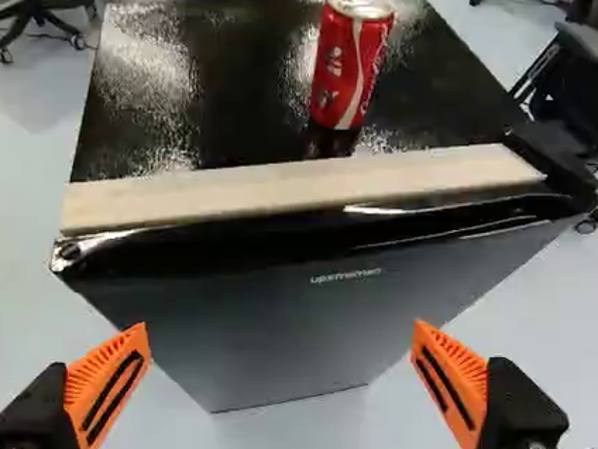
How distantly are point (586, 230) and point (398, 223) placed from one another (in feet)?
4.880

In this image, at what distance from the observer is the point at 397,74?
0.422 m

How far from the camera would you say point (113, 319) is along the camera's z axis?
0.988 ft

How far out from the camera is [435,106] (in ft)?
1.279

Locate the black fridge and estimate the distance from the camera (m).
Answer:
[267,314], 0.360 m

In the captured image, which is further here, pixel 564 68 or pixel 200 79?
pixel 564 68

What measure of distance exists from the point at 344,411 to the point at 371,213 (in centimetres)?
80.4

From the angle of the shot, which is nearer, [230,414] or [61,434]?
[61,434]

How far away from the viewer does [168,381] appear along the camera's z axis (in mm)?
895

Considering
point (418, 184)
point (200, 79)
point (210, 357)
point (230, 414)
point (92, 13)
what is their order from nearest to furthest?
point (418, 184)
point (200, 79)
point (210, 357)
point (230, 414)
point (92, 13)

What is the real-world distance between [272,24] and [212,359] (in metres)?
0.459

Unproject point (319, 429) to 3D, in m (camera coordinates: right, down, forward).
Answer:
(0.056, 0.557, 0.863)

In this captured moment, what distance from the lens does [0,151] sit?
1.382 m

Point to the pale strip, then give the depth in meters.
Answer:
[296, 192], 0.294 meters

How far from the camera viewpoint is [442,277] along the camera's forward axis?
374mm

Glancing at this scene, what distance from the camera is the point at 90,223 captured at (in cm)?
25.5

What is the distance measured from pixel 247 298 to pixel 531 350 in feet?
3.706

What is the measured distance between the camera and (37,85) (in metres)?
1.668

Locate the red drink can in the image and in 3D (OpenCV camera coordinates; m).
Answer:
[353, 58], at (0.043, -0.133, 0.291)

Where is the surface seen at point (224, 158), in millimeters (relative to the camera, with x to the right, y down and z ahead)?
(-68, -59, 312)
